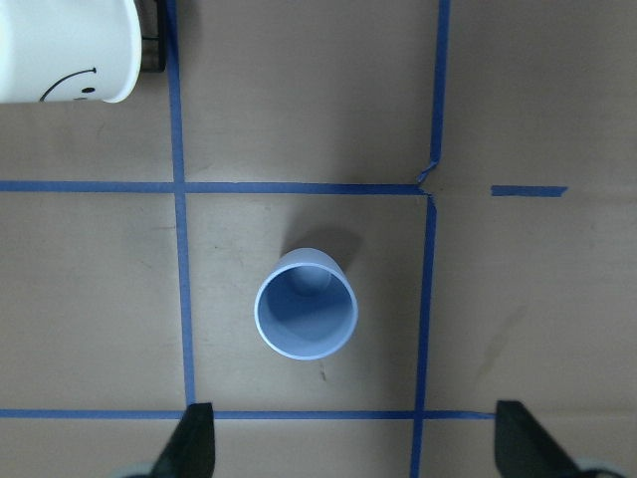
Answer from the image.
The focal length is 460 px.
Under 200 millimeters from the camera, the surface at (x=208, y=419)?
yes
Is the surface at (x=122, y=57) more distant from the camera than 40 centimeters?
no
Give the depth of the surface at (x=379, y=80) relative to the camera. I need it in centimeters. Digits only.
41.8
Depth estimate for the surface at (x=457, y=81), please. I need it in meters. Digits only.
0.420
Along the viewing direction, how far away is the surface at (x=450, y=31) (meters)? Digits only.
0.411
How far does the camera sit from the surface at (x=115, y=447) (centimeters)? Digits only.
49.3
